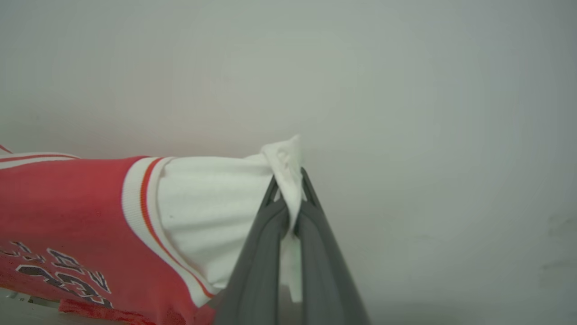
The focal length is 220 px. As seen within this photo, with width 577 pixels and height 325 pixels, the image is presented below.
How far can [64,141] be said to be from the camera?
0.291m

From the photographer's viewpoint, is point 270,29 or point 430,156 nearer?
point 270,29

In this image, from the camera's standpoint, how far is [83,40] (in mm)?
227

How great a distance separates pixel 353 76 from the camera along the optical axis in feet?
0.713

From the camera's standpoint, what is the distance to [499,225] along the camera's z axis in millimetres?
283

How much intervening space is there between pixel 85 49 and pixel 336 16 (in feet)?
0.887

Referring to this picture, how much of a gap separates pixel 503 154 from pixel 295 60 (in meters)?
0.253

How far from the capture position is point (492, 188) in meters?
0.259

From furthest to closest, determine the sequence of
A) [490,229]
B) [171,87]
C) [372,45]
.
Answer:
1. [490,229]
2. [171,87]
3. [372,45]

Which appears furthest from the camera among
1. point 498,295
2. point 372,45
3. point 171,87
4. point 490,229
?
point 498,295

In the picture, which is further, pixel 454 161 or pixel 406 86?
pixel 454 161

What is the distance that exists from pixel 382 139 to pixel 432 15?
0.398ft

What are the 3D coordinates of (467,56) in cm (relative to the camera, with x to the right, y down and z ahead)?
(16.8, -9.7, 19.8)

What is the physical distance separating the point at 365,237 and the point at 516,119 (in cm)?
22.2

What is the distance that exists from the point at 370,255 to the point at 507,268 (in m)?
0.213

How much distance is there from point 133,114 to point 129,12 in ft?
0.356

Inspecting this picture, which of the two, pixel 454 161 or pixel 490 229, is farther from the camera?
pixel 490 229

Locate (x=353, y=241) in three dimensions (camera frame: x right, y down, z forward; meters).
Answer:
(0.097, 0.120, 0.323)

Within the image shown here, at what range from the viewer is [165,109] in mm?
254

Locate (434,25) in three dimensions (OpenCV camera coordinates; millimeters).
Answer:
(131, -120, 190)

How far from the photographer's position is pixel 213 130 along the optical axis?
26.0 centimetres

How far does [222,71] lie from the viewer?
0.748 feet

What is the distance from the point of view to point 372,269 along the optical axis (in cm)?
34.8
